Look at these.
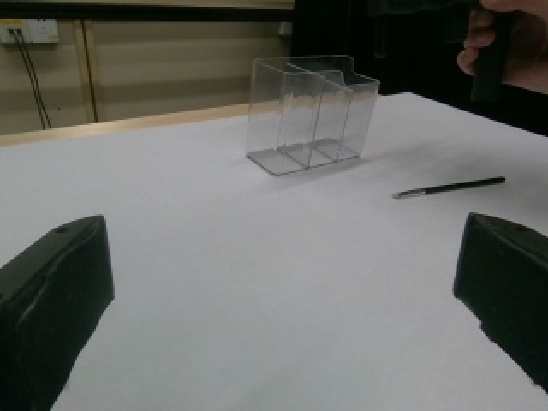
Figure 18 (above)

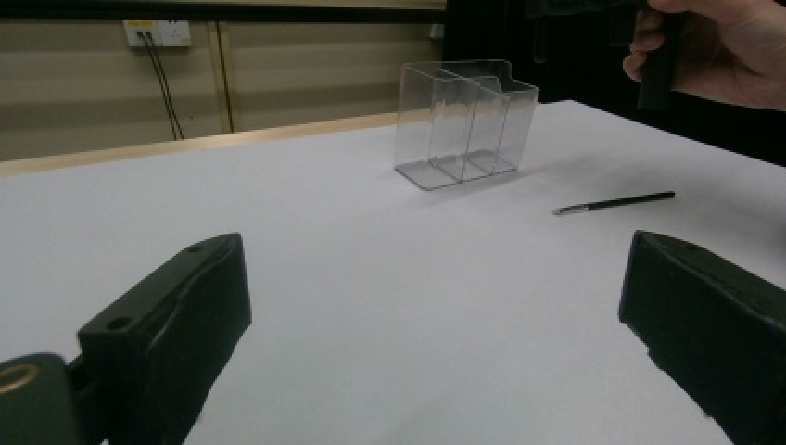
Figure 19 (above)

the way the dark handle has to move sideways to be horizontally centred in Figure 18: left.
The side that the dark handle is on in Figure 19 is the right.
